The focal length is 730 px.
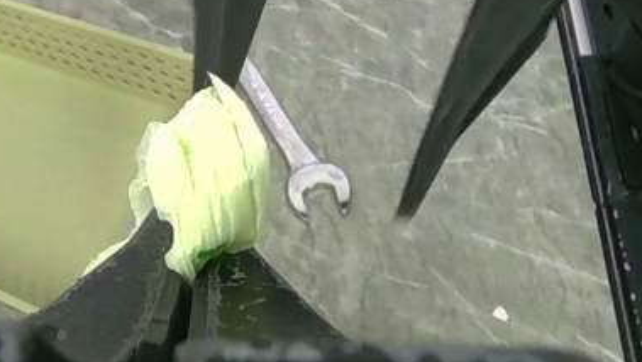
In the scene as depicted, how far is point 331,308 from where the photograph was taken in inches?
20.49

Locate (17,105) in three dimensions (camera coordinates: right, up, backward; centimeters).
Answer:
(-26.3, 6.5, -60.4)

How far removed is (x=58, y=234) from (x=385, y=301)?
0.821 ft

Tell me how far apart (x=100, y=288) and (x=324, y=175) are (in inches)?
18.58

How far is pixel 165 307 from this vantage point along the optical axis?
0.085m

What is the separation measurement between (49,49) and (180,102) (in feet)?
0.407

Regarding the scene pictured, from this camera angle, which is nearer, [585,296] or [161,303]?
[161,303]

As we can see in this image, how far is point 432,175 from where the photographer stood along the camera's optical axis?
0.695 ft

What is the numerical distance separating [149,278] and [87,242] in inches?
18.91

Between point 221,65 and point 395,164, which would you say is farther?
point 395,164

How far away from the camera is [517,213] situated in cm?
54.7

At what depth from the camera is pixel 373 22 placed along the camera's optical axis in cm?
62.8

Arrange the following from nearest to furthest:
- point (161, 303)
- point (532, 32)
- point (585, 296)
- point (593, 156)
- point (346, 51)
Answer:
point (161, 303), point (532, 32), point (585, 296), point (593, 156), point (346, 51)

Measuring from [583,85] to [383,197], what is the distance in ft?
0.593

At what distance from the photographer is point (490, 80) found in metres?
0.193

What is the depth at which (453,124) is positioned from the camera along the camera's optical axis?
200 millimetres

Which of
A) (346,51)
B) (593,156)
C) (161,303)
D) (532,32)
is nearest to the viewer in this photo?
(161,303)

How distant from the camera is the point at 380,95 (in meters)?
0.595

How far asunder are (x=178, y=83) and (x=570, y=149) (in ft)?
0.977

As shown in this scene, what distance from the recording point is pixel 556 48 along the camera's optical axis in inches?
23.92

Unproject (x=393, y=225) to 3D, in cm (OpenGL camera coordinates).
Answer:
(5.1, -3.1, -54.6)

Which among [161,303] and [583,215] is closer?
[161,303]

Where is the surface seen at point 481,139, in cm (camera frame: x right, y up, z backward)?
(12.0, 3.3, -57.4)
